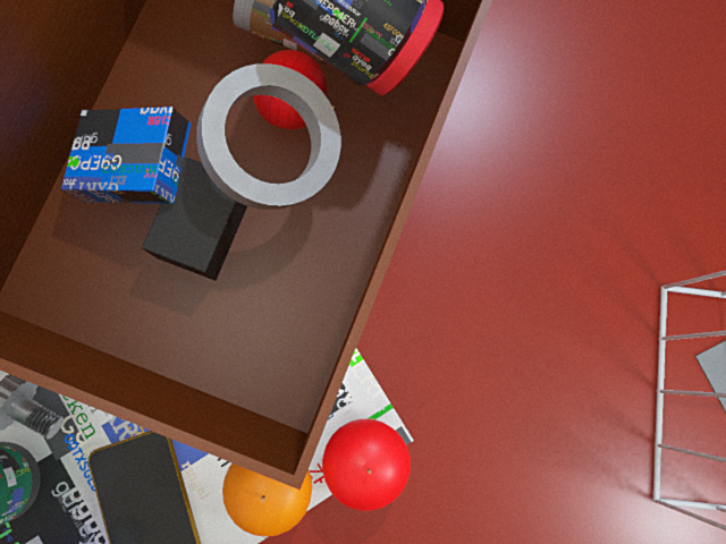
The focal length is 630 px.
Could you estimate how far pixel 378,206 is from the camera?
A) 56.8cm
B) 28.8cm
A
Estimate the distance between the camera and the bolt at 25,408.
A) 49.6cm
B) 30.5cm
A
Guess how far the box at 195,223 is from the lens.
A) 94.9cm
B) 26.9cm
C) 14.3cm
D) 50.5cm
D
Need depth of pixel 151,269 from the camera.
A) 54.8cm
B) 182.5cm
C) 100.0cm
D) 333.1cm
A
